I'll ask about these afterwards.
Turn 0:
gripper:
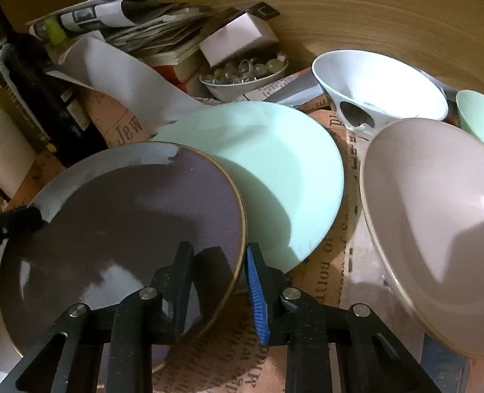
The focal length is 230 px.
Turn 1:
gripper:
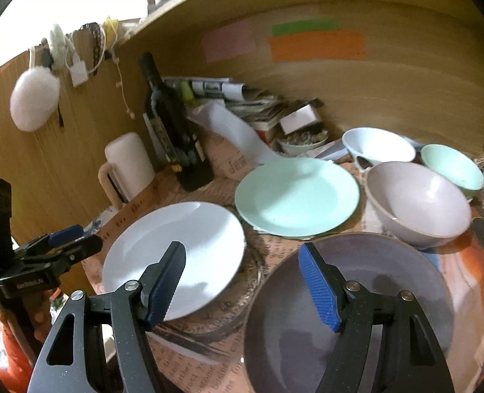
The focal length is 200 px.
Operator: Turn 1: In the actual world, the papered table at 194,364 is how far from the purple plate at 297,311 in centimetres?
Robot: ~11.0 cm
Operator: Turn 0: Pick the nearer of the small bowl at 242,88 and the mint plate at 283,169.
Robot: the mint plate
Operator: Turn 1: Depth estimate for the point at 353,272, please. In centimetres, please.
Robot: ~16.7 cm
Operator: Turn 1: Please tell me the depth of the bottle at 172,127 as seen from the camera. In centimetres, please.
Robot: ~32.5 cm
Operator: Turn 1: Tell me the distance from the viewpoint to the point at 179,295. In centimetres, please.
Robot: ~19.7 cm
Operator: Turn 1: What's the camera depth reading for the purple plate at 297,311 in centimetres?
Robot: ~15.4 cm
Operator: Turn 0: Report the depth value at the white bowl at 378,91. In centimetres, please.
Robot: ~21.7 cm
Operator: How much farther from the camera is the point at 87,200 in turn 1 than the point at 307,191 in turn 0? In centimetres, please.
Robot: 16.7 cm
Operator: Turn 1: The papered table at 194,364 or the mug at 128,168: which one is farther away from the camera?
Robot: the mug
